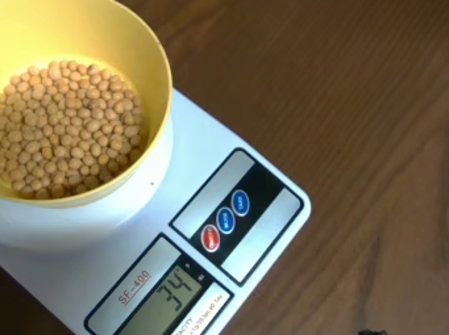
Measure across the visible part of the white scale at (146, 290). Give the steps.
Physical span ≈ 15.0 cm
Edge pixels: (32, 292), (196, 105)
Span in pixels = √((196 − 32)² + (292 − 105)²) = 249 px
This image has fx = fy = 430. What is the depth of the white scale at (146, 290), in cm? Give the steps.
Distance from the camera = focal length × physical span ÷ span in pixels = 430 × 15.0 ÷ 249 = 25.9 cm
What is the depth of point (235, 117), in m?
0.298
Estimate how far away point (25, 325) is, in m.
0.250
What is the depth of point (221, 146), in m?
0.266
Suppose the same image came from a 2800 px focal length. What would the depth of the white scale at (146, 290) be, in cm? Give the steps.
Distance from the camera = focal length × physical span ÷ span in pixels = 2800 × 15.0 ÷ 249 = 168.7 cm
